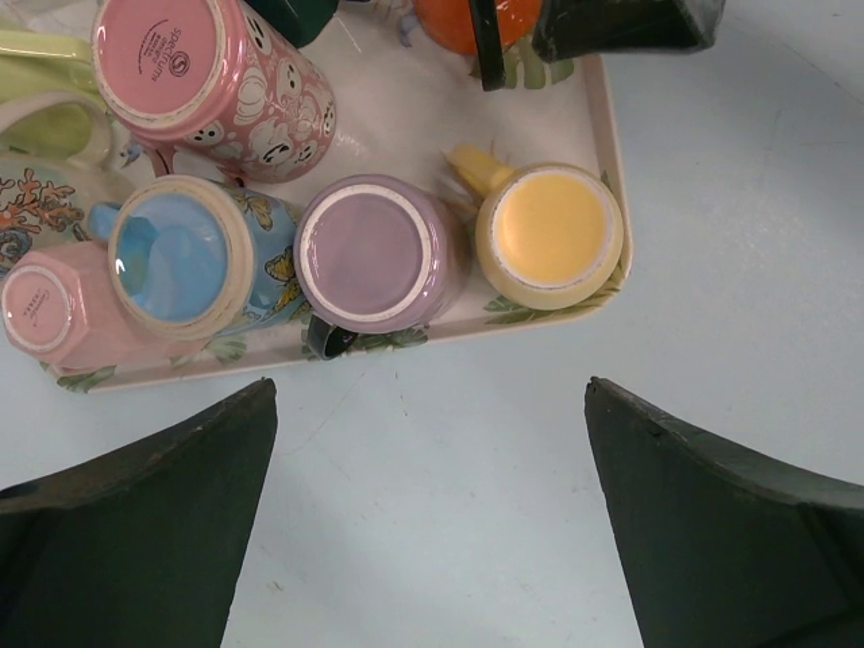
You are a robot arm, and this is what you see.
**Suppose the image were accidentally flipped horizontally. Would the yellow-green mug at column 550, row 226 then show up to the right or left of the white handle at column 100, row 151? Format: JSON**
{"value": "left"}

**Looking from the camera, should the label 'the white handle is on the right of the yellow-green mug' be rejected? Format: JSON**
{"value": "yes"}

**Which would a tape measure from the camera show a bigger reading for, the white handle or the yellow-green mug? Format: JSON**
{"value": "the white handle"}

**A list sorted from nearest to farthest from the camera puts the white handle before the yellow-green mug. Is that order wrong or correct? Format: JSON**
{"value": "wrong"}

